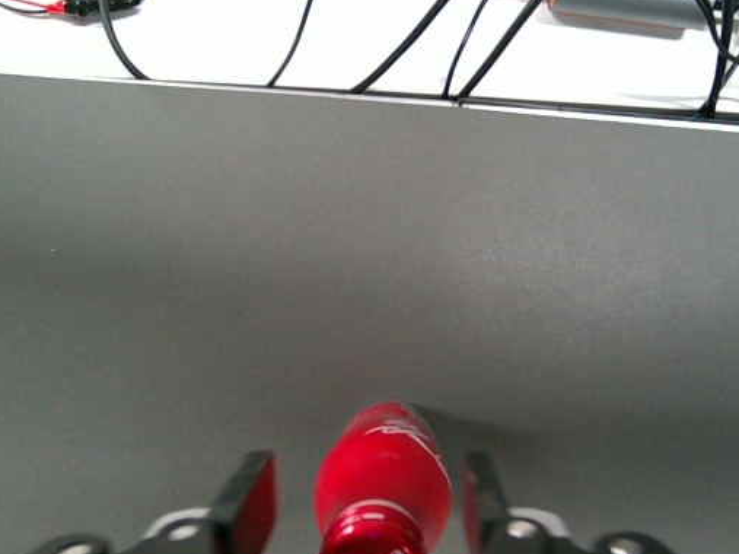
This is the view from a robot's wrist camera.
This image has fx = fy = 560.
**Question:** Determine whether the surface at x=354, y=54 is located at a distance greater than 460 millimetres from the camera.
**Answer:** no

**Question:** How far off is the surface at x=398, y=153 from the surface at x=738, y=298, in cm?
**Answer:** I get 21.8 centimetres.

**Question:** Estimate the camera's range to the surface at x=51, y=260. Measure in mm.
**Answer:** Approximately 332 millimetres.

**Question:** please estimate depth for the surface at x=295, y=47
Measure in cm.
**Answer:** The camera is 35.1 centimetres from the surface at x=295, y=47.

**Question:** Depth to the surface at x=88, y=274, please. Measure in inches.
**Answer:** About 13.0 inches.

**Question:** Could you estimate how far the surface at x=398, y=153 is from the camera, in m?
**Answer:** 0.334 metres from the camera.

